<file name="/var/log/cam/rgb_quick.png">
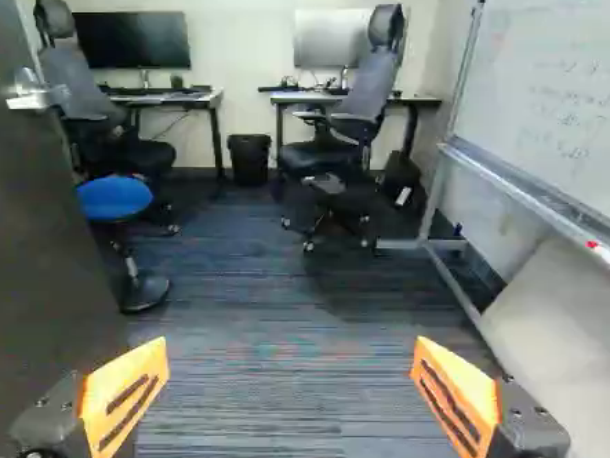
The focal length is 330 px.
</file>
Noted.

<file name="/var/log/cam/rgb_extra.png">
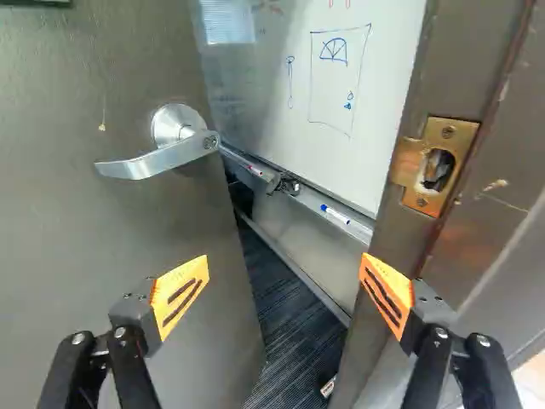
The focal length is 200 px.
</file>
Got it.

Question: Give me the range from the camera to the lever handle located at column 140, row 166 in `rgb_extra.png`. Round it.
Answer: 0.2 metres

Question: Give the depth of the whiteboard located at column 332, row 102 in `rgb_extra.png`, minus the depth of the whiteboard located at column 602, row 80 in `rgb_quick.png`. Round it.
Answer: -0.4 metres

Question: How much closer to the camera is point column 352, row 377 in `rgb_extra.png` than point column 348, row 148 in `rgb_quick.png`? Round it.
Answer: 1.7 metres

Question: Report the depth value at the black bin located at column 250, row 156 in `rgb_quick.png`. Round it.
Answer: 2.9 metres

